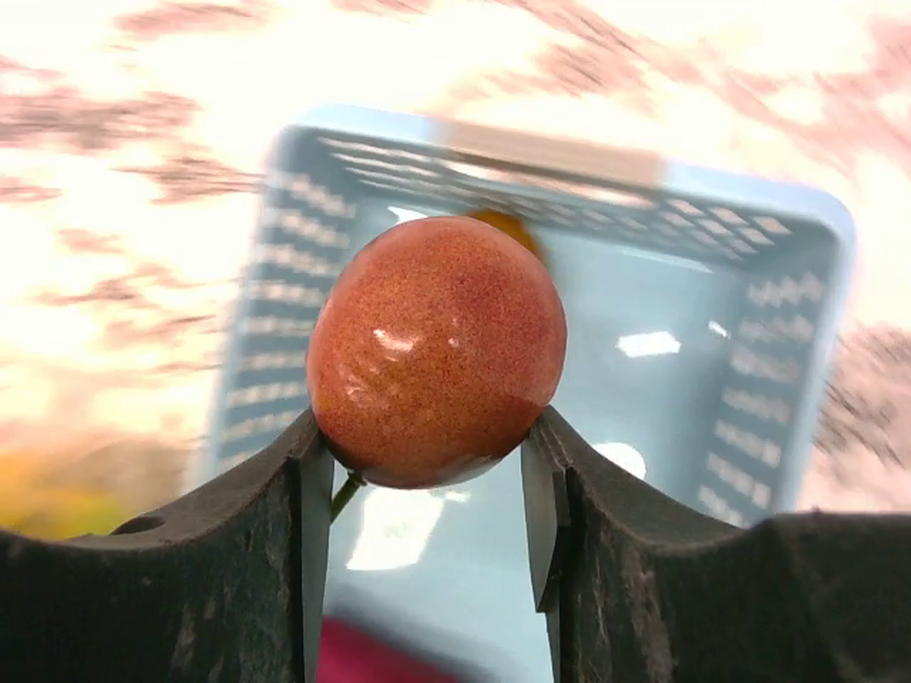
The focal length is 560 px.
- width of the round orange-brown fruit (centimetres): 5.0
